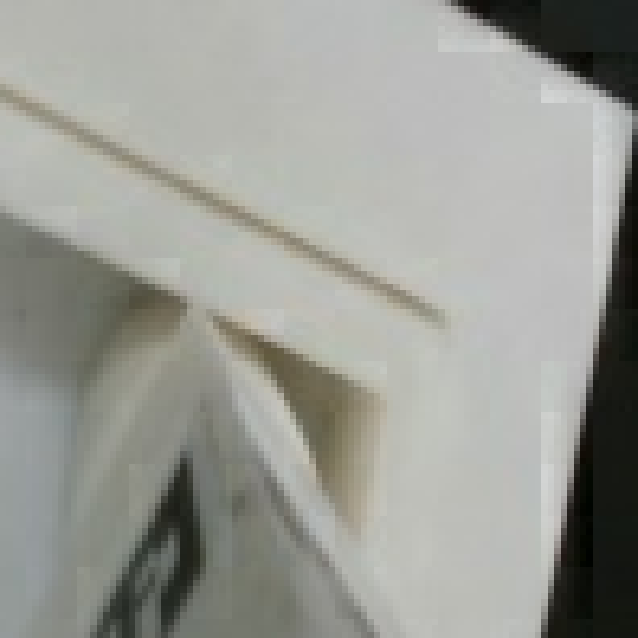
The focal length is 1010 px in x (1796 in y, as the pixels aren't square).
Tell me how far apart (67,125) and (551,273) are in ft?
0.202

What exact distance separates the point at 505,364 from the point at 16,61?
0.210 ft

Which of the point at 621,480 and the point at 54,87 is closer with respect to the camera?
the point at 54,87

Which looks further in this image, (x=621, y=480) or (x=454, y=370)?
(x=621, y=480)

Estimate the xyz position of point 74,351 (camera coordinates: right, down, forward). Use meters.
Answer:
(-0.036, 0.003, 0.147)

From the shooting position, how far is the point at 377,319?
5.08 inches

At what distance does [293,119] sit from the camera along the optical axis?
4.93 inches

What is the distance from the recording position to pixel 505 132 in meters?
0.130

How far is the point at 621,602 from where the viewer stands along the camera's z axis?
0.555 feet

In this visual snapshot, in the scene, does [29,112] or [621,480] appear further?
[621,480]

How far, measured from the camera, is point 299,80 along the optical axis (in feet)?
0.411

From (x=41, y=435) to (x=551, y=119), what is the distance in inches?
2.99

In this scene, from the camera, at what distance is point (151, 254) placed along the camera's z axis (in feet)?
0.405

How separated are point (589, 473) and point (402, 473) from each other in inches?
1.92

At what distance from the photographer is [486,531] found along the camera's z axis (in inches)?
5.26

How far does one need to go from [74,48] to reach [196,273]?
0.021 metres

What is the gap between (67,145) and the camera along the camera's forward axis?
12.1 cm

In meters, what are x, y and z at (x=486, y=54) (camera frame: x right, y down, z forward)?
(0.021, -0.018, 0.129)

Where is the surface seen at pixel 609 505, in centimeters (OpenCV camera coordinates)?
(4.8, 1.7, 16.7)

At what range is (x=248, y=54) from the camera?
0.407 feet

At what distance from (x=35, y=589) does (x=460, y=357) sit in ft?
0.218
